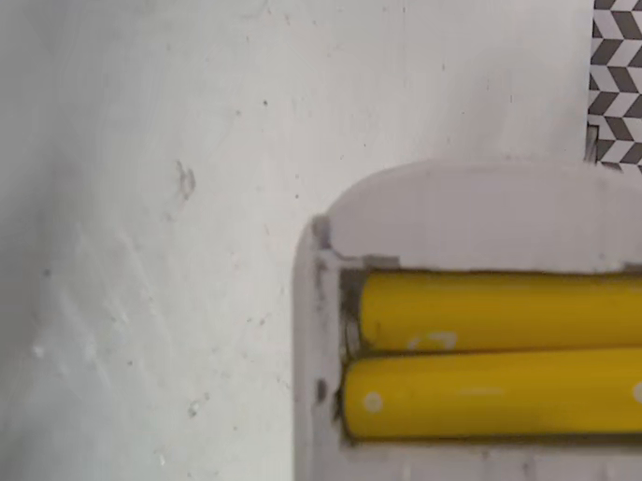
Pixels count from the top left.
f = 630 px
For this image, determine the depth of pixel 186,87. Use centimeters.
Somewhere near 11.4 cm.

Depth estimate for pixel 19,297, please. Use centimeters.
Looks like 9.1 cm.

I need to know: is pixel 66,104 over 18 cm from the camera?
no

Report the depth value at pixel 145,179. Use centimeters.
10.7 cm from the camera.

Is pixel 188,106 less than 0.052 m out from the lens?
no

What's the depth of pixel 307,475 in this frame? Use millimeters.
About 76 mm from the camera.

